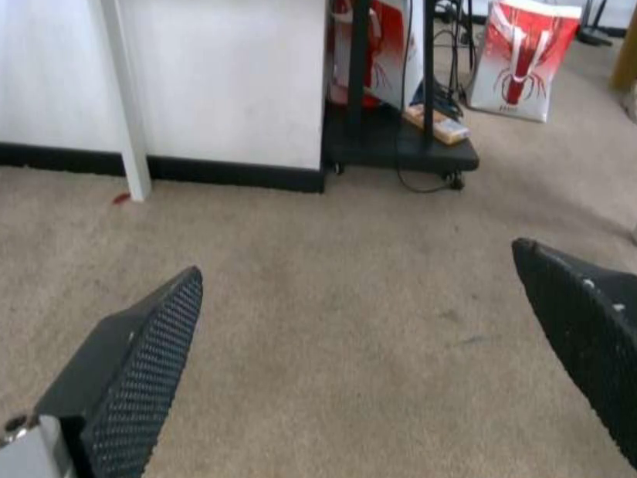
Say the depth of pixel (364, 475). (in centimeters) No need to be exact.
Estimated at 49 cm.
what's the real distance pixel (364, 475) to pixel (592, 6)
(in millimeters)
approx 3102 mm
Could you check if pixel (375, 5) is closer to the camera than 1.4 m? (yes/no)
Yes
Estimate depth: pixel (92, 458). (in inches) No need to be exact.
3 in from the camera.
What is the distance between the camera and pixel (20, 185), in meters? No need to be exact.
0.92 m, roughly.
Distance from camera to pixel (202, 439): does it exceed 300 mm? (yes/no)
Yes
